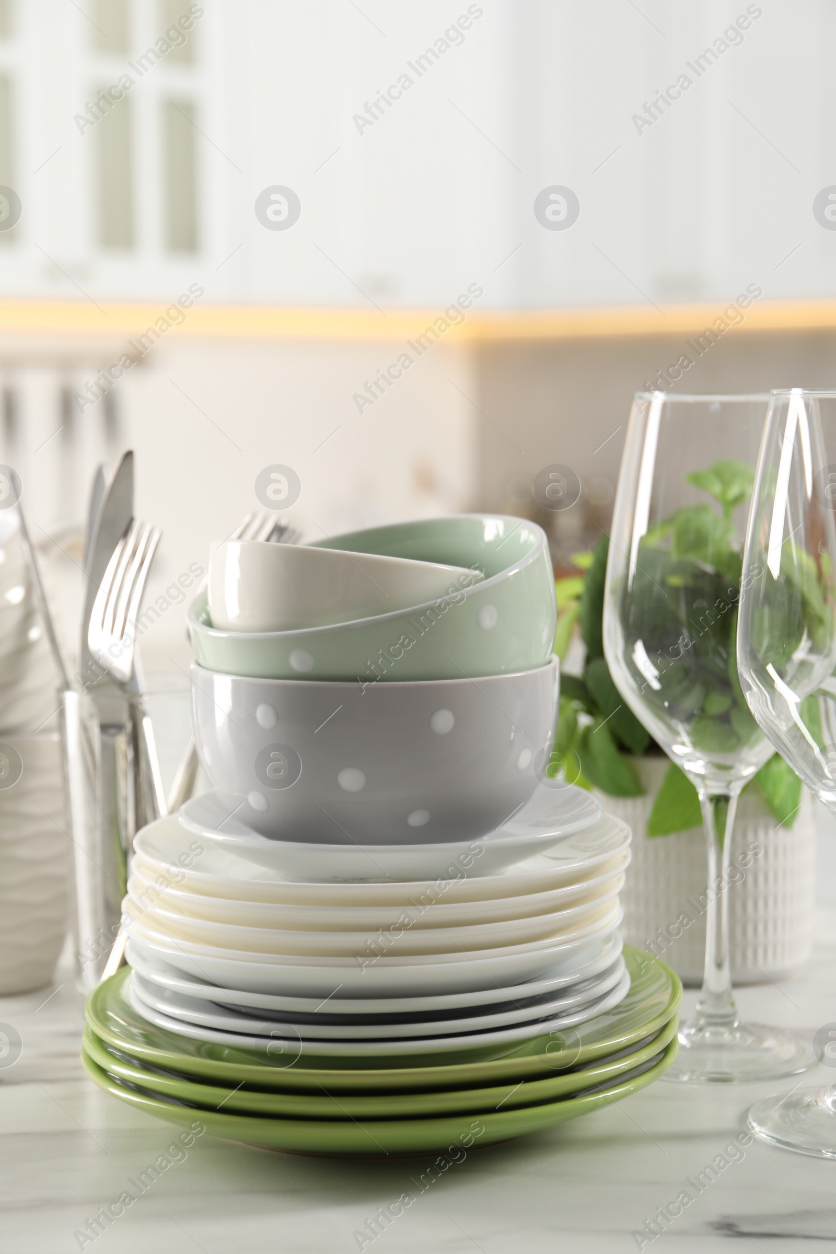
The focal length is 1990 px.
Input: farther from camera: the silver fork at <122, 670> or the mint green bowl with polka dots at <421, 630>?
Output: the silver fork
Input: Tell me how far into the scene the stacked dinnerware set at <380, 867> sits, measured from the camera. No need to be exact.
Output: 72 cm
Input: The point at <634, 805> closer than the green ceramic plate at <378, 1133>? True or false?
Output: false
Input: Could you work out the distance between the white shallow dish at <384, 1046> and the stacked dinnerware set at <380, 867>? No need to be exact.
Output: 7 cm
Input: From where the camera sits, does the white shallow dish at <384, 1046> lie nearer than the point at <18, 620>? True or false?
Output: true
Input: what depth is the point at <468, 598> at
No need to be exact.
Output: 72 cm
